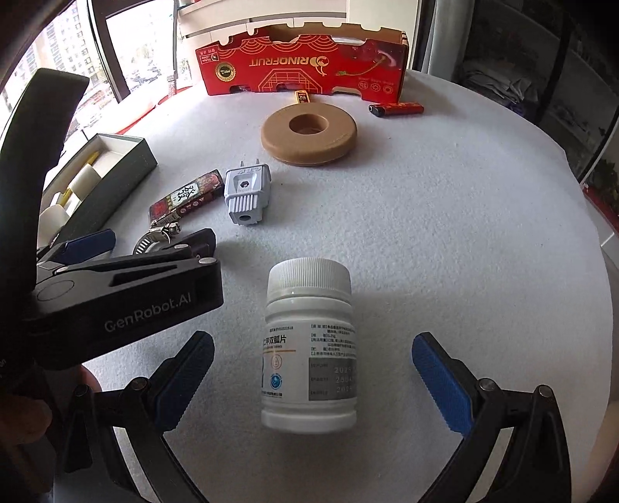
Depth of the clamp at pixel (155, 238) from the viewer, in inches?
Looks like 6 in.
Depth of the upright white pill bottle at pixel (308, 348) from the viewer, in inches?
Looks like 3 in.
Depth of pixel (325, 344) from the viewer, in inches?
Looks like 3 in.
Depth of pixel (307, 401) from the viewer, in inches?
Looks like 3 in.
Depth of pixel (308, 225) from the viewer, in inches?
Looks like 6 in.
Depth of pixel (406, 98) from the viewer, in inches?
Looks like 10 in.
